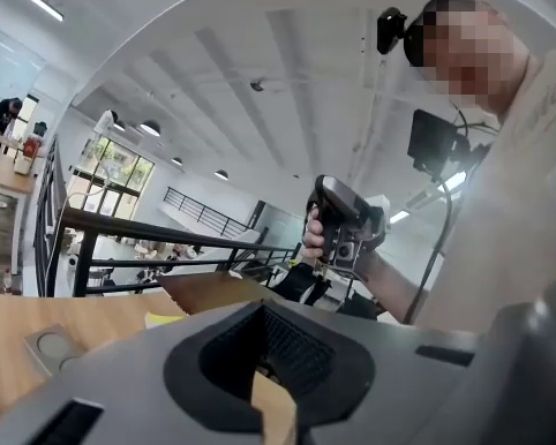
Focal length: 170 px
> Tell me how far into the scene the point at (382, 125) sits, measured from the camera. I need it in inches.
87.8
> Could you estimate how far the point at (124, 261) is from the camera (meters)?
0.737
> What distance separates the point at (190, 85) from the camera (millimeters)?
3081
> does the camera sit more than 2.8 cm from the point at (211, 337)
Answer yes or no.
Yes
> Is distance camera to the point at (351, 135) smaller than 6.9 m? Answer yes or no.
Yes
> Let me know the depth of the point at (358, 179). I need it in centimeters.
416.9
